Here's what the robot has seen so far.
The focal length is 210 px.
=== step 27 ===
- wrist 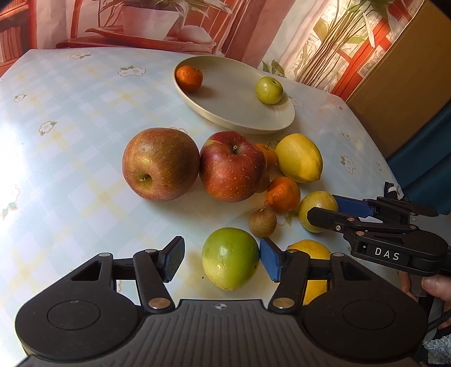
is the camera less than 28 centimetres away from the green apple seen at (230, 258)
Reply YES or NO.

YES

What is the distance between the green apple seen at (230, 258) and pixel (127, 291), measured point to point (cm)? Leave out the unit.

8.7

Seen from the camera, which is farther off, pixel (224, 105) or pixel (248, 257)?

pixel (224, 105)

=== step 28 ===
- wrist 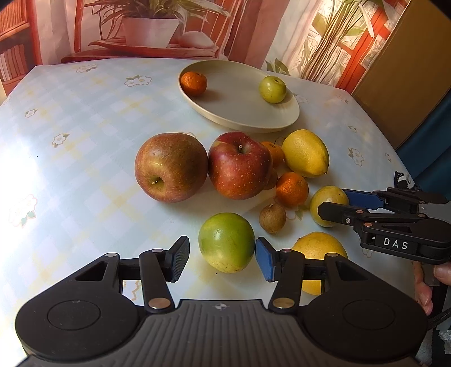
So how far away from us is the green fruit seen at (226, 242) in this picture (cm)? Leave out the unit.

14.0

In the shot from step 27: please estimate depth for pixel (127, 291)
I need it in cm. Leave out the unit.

14.0

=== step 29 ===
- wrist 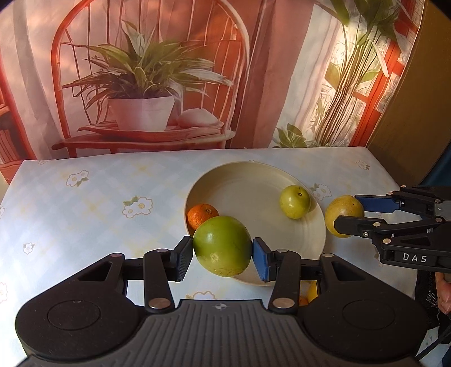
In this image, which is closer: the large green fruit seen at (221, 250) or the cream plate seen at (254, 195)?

large green fruit

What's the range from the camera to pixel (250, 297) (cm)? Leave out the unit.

22.3

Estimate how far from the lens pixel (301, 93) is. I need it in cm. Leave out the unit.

44.3

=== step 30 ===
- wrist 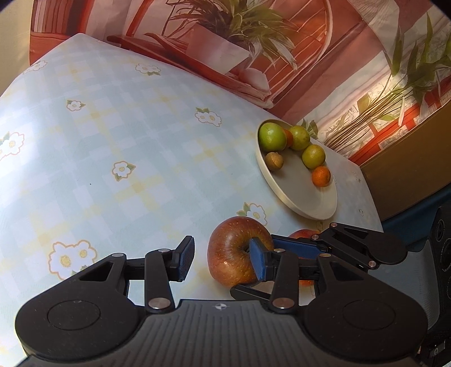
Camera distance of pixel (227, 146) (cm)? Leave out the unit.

29.4

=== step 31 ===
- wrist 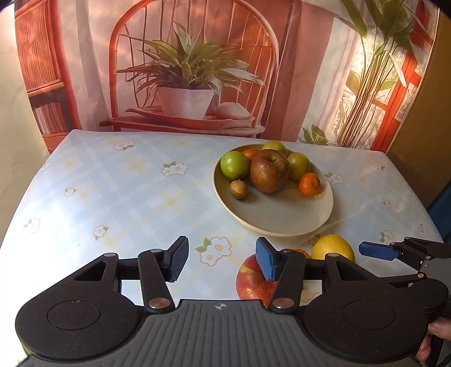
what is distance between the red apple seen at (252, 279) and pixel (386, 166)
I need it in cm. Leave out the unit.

51.9

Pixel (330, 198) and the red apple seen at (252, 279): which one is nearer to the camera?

red apple seen at (252, 279)

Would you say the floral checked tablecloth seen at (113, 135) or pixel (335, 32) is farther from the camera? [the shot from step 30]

pixel (335, 32)

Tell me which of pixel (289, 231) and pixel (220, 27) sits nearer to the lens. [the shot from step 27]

pixel (289, 231)

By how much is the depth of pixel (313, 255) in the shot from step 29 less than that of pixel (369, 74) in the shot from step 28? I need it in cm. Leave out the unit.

28.2

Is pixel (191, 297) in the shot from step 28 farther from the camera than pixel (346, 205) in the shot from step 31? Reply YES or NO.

NO

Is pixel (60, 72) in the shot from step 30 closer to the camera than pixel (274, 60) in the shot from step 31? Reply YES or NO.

YES

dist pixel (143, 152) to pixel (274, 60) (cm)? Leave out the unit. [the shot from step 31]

35.1

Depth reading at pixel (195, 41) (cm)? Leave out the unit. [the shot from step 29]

30.8

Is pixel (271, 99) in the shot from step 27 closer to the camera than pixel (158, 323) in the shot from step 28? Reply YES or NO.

NO

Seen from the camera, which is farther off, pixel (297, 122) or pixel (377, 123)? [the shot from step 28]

pixel (377, 123)

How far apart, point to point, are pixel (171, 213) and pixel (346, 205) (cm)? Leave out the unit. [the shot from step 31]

29.8

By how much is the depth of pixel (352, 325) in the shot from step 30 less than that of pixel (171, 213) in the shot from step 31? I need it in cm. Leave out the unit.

24.8

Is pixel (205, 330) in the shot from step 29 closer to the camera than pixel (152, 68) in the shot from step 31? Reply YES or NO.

YES

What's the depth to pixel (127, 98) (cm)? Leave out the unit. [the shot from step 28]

26.8

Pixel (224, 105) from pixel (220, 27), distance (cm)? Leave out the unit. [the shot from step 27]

30.0

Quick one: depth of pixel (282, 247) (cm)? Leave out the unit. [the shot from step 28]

20.2

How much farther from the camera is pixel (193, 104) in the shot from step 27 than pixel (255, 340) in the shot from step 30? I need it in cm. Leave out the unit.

18.8

